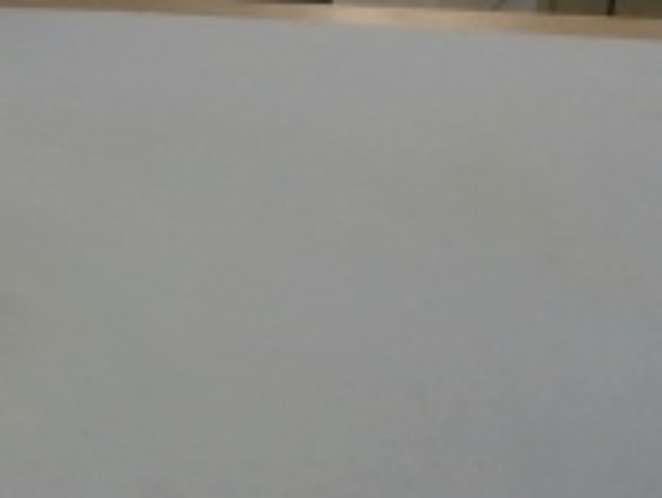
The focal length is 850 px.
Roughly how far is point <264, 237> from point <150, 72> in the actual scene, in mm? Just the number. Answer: 187
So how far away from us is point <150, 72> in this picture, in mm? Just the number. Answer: 425
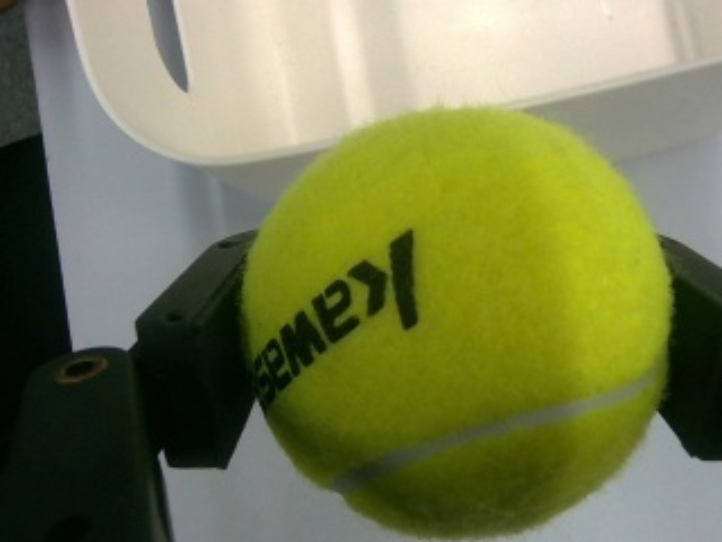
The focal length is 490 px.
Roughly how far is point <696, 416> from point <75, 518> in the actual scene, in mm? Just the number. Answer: 85
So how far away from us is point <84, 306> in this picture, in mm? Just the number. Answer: 285
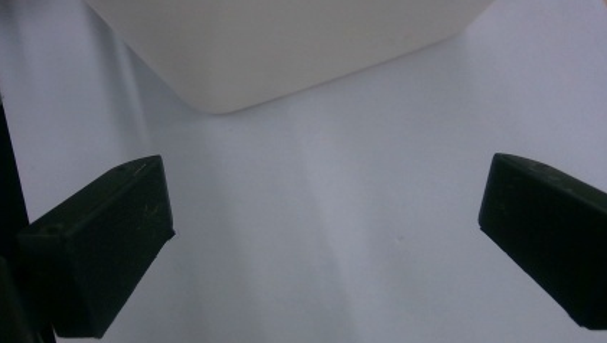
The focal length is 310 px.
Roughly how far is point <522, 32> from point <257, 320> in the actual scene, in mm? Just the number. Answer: 314
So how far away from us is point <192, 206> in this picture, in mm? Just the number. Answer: 230
